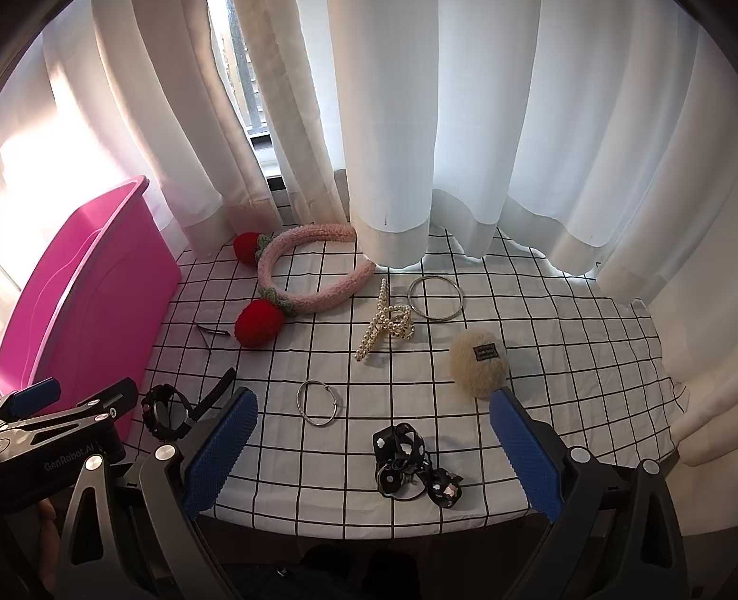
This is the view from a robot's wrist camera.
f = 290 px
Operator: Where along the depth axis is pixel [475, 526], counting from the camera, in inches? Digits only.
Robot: 8.6
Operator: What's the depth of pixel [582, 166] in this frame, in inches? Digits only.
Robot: 11.1
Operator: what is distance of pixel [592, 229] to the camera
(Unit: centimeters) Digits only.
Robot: 31.8
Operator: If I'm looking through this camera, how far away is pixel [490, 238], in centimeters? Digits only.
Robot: 38.5
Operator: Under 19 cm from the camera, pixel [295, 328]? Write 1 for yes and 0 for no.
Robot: 0
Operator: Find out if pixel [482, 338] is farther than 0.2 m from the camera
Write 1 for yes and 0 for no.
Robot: 1
